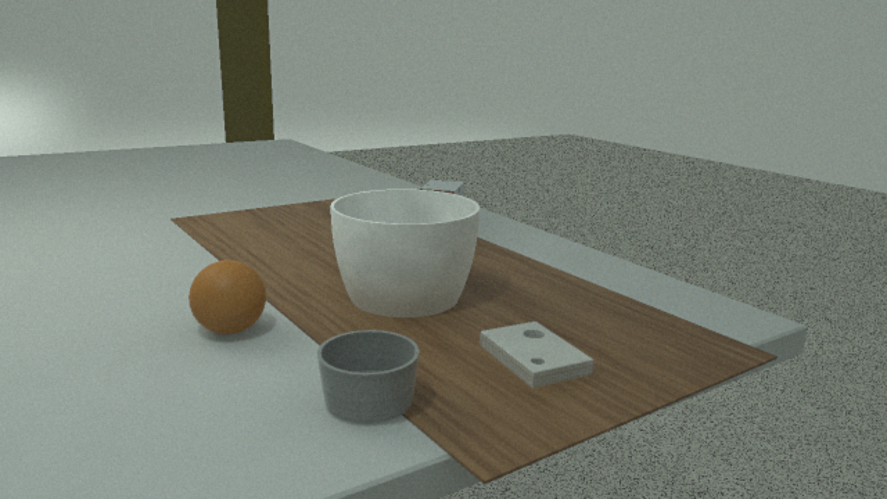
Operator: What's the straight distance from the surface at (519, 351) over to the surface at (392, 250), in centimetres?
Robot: 12.7
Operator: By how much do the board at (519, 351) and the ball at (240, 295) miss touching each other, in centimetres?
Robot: 16.7
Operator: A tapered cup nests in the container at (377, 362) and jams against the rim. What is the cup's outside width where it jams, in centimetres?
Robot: 5.8
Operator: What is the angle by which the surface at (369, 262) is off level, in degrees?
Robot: 82
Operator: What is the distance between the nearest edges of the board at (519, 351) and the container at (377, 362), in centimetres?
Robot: 7.5
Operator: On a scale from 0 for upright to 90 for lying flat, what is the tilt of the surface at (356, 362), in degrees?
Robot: 7
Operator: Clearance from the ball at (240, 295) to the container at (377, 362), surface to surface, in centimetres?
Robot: 9.8
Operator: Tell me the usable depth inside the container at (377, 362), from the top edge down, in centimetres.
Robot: 2.7
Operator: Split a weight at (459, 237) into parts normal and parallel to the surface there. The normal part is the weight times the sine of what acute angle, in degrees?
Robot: 3
